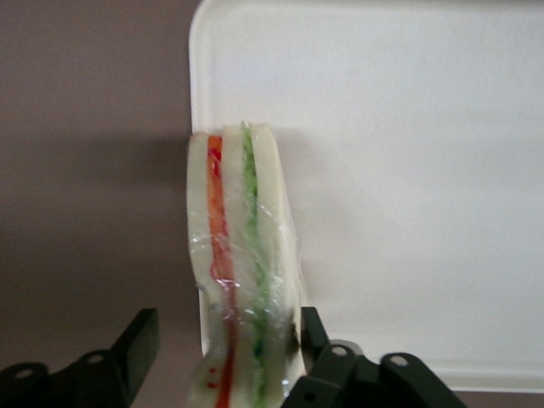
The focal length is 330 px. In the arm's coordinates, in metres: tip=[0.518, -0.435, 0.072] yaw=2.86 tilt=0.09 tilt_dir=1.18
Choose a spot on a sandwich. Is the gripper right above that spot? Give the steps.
Sandwich: at (242, 237)
Spot straight below the gripper: (249, 313)
Gap right in the picture ≈ -0.001 m
Gap up in the picture ≈ 0.043 m
Picture right, in the arm's axes = (cos(yaw), sin(yaw)) = (cos(2.86), sin(2.86)) = (-0.961, 0.278)
Picture up, in the arm's axes = (-sin(yaw), cos(yaw)) = (-0.278, -0.961)
Move = gap right * picture right + gap up * picture up = -0.001 * (-0.961, 0.278) + 0.043 * (-0.278, -0.961) = (-0.011, -0.042) m
New position = tip + move = (0.518, -0.435) + (-0.011, -0.042) = (0.507, -0.477) m
Distance to move = sqrt((-0.011)^2 + (-0.042)^2) = 0.043 m
Lined up (within 0.02 m)? 0.043 >= 0.02, so no
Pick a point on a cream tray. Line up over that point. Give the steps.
Cream tray: at (408, 169)
Spot straight below the gripper: (249, 313)
Gap right in the picture ≈ 0.099 m
Gap up in the picture ≈ 0.061 m
Picture right, in the arm's axes = (cos(yaw), sin(yaw)) = (cos(2.86), sin(2.86)) = (-0.961, 0.278)
Picture up, in the arm's axes = (-sin(yaw), cos(yaw)) = (-0.278, -0.961)
Move = gap right * picture right + gap up * picture up = 0.099 * (-0.961, 0.278) + 0.061 * (-0.278, -0.961) = (-0.112, -0.031) m
New position = tip + move = (0.518, -0.435) + (-0.112, -0.031) = (0.406, -0.466) m
Distance to move = sqrt((-0.112)^2 + (-0.031)^2) = 0.116 m
Lined up already (within 0.02 m)? 0.116 >= 0.02, so no
